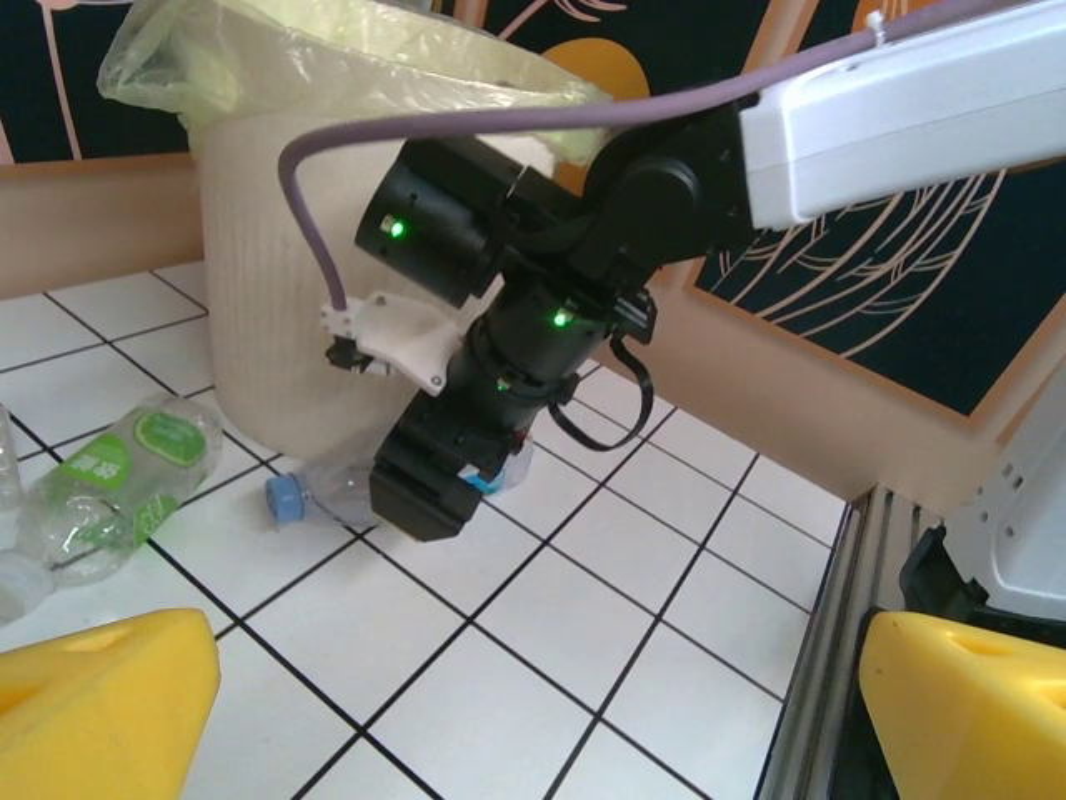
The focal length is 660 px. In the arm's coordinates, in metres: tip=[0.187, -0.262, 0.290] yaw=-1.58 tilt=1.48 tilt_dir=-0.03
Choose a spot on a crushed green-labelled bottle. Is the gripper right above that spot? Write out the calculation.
Crushed green-labelled bottle: at (102, 504)
Going straight down, the gripper lands: below the picture
Offset right in the picture ≈ -0.192 m
Offset up in the picture ≈ 0.219 m
Picture right, in the arm's axes = (cos(yaw), sin(yaw)) = (cos(-1.58), sin(-1.58)) = (-0.009, -1.000)
Picture up, in the arm's axes = (-sin(yaw), cos(yaw)) = (1.000, -0.009)
Move = offset right * picture right + offset up * picture up = -0.192 * (-0.009, -1.000) + 0.219 * (1.000, -0.009) = (0.221, 0.190) m
Target = tip + move = (0.187, -0.262) + (0.221, 0.190) = (0.408, -0.072) m
Distance to move = sqrt(0.221^2 + 0.190^2) = 0.291 m
Lined up (within 0.02 m)? 0.291 >= 0.02, so no
